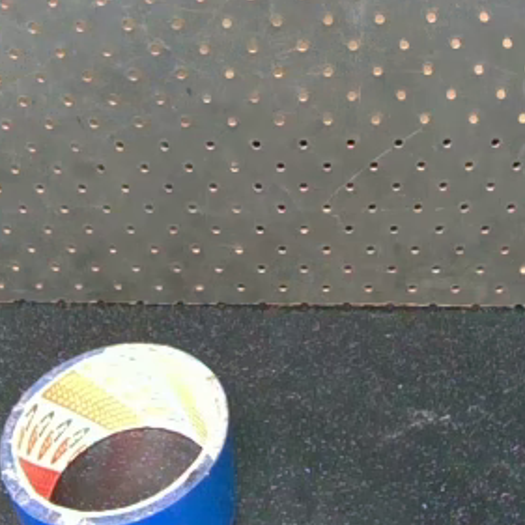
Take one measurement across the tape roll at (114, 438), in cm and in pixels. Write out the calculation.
Real size ≈ 8.6 cm
Edges: (0, 457), (230, 457)
Size in the image = 230 − 0 = 230 px
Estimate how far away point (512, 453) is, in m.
0.28
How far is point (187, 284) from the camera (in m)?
0.38
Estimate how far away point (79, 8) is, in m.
0.31
